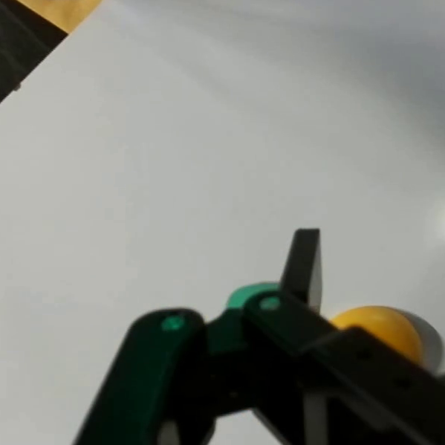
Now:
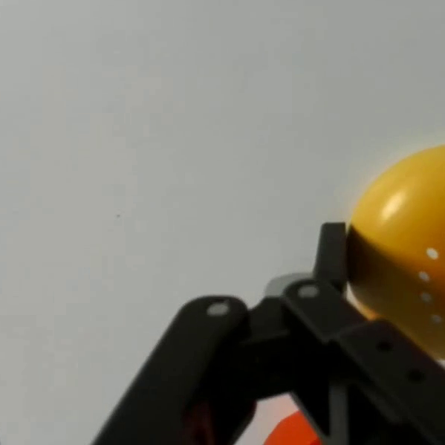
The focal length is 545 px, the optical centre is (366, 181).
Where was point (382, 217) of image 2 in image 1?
hidden
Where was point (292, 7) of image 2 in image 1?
[267, 276]
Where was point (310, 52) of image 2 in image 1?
hidden
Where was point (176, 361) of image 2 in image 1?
on the gripper
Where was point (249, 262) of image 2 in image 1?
hidden
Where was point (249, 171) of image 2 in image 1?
hidden
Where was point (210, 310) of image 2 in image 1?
on the gripper
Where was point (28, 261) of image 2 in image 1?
hidden
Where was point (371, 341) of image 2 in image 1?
on the gripper
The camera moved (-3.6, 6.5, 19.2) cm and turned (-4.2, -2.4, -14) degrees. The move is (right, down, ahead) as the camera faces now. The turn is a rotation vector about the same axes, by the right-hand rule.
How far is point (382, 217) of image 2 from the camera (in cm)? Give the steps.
Match in image 1: hidden, so can't triangulate
Depth by eye: about 15.1 cm
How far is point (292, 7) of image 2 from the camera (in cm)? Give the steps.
Match in image 1: (267, 276)
Lens distortion: small
Corrected for the turn = (267, 276) rotated by (4.2, 2.4, 14) degrees = (276, 212)
Shift in y = 212 - 7 = 205 px
Pixels from centre = 212 - 181 = 31 px
Depth = (focal length * move down - pixels from centre * move ahead) / shift = (545 * 6.5 - 31 * 19.2) / 205 = (3542.5 - 595.2) / 205 = 2947.3 / 205 = 14.4 cm
